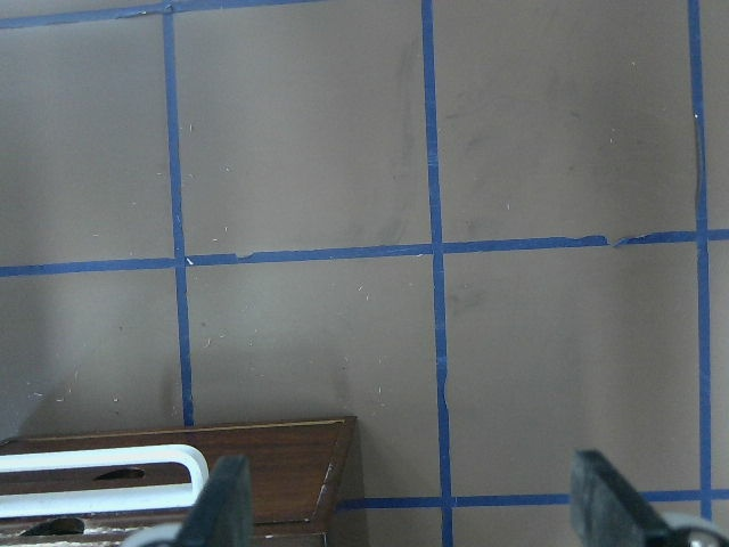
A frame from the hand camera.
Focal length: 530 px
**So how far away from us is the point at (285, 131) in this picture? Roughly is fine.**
approximately 49 centimeters

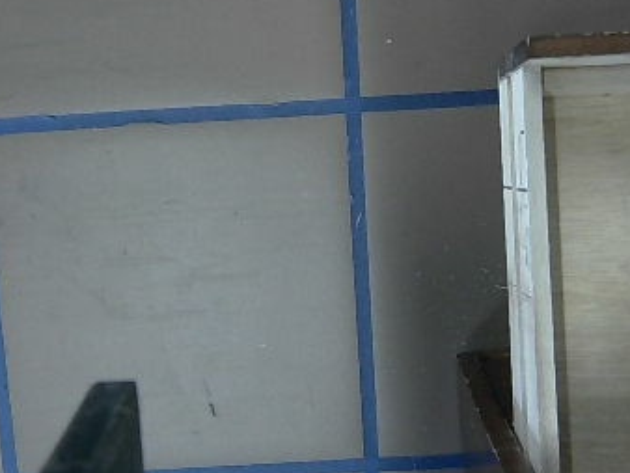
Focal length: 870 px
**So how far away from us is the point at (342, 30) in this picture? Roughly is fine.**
approximately 53 centimeters

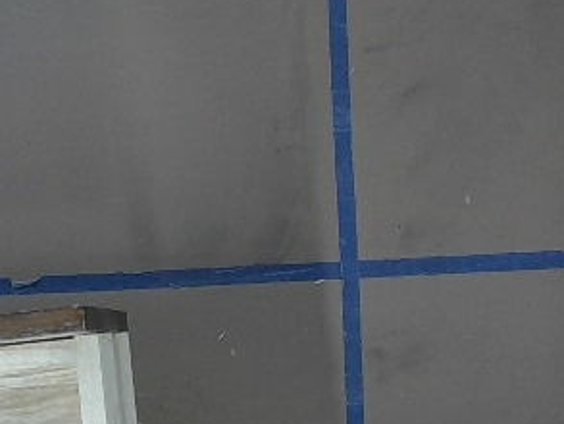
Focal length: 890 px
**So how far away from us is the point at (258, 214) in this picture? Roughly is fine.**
approximately 50 centimeters

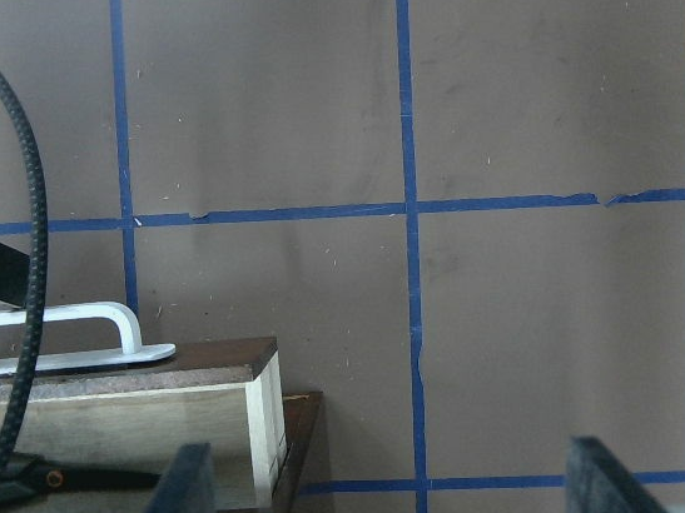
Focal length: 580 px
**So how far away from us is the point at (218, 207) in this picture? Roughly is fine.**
approximately 50 centimeters

